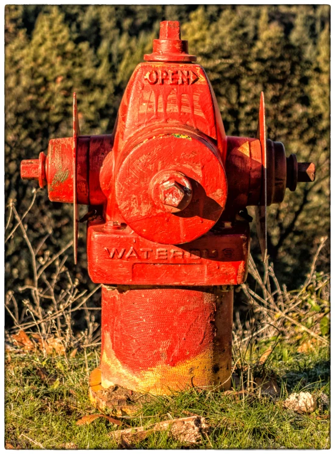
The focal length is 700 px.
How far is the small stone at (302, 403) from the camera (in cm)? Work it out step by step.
Edges: (283, 403), (317, 403)
Actual size: about 16.7 cm
Size in the image = 317 - 283 = 34 px
Depth = focal length * actual size / size in the image = 700 * 16.7 / 34 = 343.8 cm
